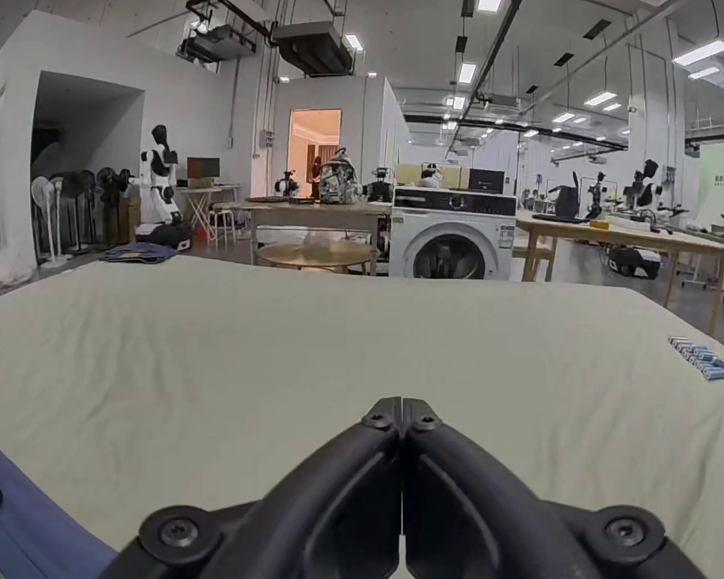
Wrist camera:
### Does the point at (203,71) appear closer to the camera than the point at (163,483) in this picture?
No

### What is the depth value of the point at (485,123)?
699cm

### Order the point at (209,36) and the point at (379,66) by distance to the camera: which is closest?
The point at (209,36)

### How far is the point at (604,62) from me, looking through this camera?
474cm

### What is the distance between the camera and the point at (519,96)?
697cm

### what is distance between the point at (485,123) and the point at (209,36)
659cm

